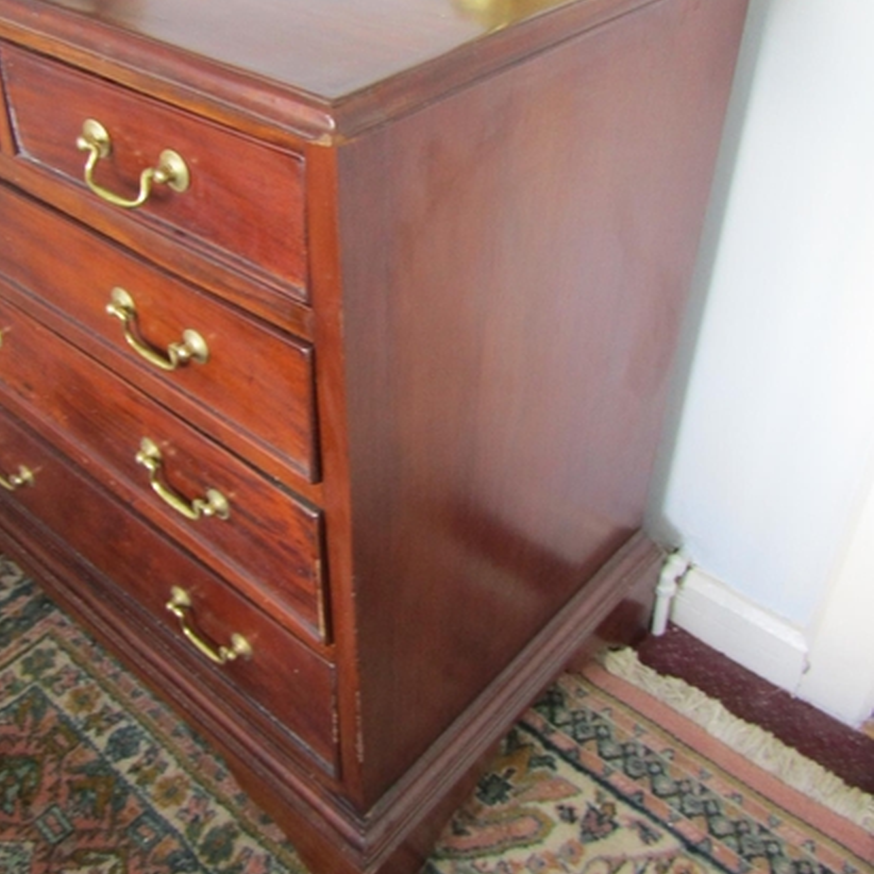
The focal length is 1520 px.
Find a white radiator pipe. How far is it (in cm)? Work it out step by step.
Pixel: (668, 587)
Edge pixels: (653, 634), (679, 551)
Apparent size = sqrt((679 - 653)^2 + (634 - 551)^2) = 87 px
True size: about 9.5 cm
Distance = focal length * true size / apparent size = 1520 * 9.5 / 87 = 166.0 cm
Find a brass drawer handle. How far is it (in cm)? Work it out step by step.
Pixel: (147, 179)
Edge pixels: (77, 145), (186, 188)
Apparent size = sqrt((186 - 77)^2 + (188 - 145)^2) = 117 px
True size: about 8.5 cm
Distance = focal length * true size / apparent size = 1520 * 8.5 / 117 = 110.4 cm
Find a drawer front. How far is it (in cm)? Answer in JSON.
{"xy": [88, 288], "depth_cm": 128.1}
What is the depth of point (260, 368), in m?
1.147
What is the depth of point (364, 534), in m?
1.182
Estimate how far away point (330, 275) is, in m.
1.056
